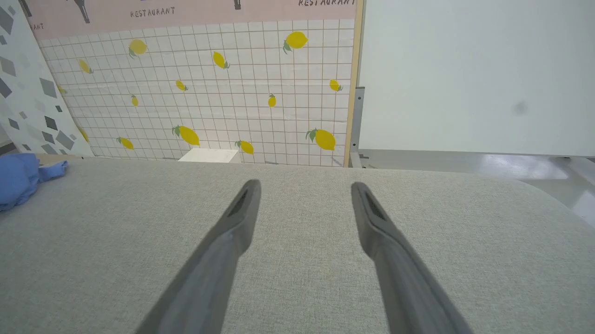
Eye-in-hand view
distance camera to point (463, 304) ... 19.7 centimetres
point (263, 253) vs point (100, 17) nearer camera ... point (263, 253)
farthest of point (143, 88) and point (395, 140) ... point (395, 140)
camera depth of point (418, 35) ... 84.1 centimetres
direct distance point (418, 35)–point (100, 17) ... 116.4 centimetres
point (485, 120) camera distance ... 96.3 centimetres
